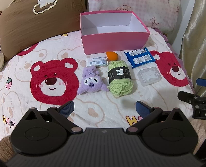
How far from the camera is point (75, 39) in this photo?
1.445ft

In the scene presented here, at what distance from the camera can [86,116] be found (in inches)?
11.43

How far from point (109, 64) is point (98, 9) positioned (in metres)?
0.322

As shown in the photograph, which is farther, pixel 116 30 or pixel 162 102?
pixel 116 30

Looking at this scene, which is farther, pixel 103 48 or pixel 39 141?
pixel 103 48

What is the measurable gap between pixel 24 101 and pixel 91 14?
1.681 ft

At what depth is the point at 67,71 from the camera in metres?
0.365

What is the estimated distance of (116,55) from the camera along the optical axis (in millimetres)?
373

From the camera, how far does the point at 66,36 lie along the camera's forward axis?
0.448 meters

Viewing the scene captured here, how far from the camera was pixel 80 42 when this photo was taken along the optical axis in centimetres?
43.4

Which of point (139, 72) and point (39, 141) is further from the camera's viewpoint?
point (139, 72)

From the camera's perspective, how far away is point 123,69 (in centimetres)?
30.0

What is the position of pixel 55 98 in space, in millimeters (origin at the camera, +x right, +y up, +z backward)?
(-176, -71, -314)

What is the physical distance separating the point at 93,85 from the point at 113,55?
0.149 m

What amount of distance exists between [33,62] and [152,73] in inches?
21.46

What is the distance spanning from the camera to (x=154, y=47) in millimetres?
436

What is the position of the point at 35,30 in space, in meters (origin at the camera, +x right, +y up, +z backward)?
(-0.361, 0.260, -0.363)
